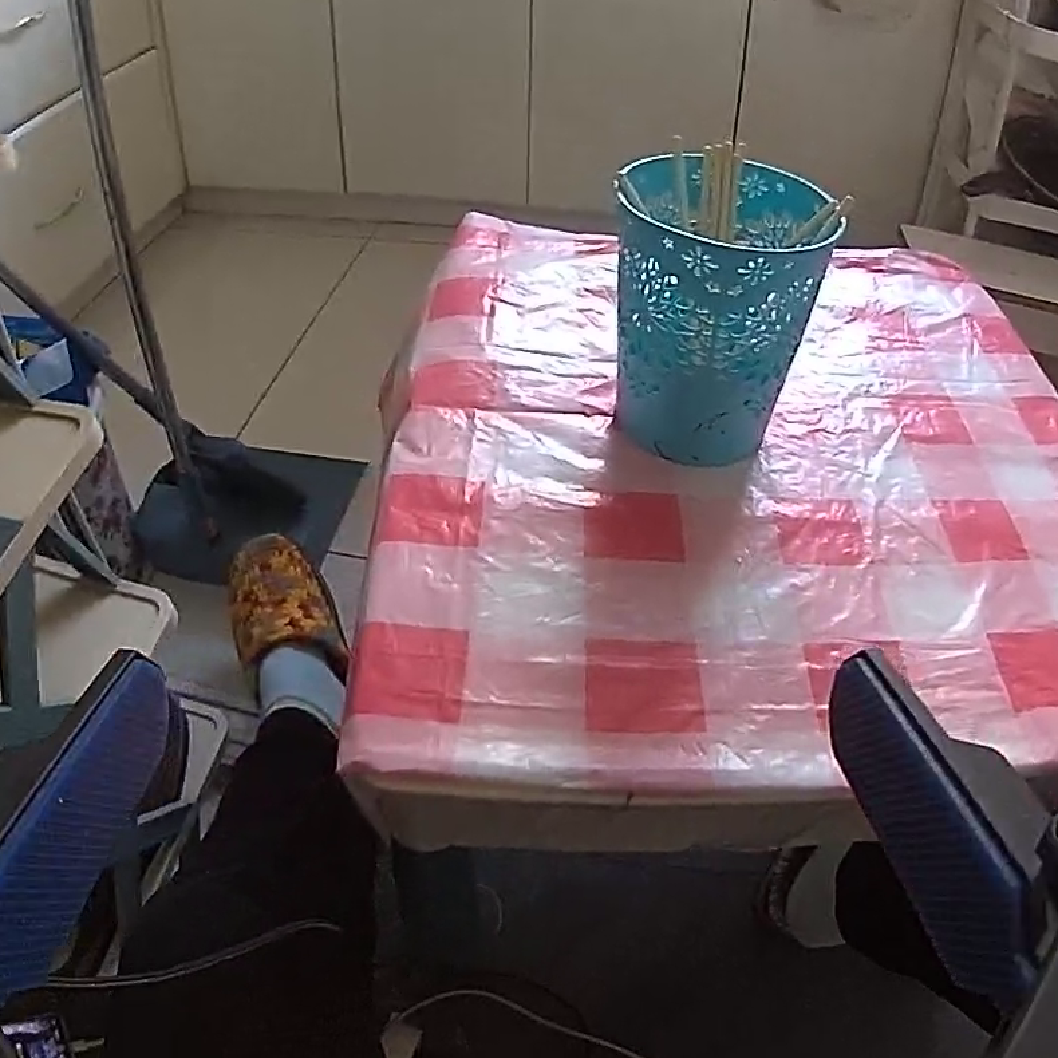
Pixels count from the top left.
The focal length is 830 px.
How far away from the viewer does the red-and-white checked cloth @ column 766, row 572 sit? Round it. Reply in plain English. Write not visible for anything that's not in the picture. The distance from the camera to the red-and-white checked cloth @ column 766, row 572 is 17 inches.
Locate a teal perforated bucket with one point. Write not visible for anything that's not in the picture. column 711, row 319
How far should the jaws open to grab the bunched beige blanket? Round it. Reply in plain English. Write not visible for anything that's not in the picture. not visible
